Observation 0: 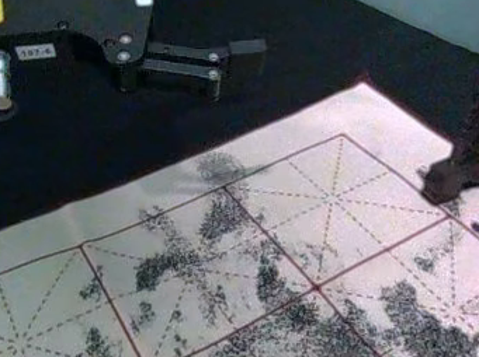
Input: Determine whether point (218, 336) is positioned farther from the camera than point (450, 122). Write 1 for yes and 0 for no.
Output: 0
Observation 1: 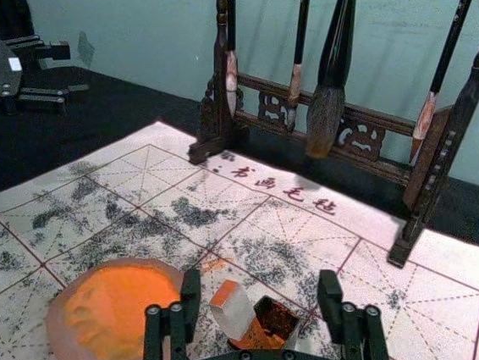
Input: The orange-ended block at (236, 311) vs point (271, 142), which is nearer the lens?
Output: The orange-ended block at (236, 311) sits closer.
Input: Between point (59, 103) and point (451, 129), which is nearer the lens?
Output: Point (451, 129) is closer.
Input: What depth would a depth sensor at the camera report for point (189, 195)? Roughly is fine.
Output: Roughly 14 inches.
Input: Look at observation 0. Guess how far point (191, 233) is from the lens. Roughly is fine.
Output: Close to 13 inches.
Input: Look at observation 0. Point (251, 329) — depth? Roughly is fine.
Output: 11 inches from the camera.
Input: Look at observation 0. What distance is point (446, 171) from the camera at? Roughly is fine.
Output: Maybe 13 inches.
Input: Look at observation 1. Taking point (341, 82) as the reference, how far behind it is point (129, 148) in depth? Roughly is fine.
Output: By about 7 inches.
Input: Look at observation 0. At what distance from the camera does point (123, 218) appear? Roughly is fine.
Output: About 13 inches.
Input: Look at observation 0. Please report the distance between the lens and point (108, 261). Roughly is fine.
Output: Somewhere near 12 inches.
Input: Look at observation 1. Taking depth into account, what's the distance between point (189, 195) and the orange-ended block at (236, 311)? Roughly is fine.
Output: 8 inches or so.
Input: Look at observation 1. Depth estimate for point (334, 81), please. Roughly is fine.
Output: 11 inches.
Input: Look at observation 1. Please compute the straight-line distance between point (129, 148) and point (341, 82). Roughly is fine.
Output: approx 11 inches
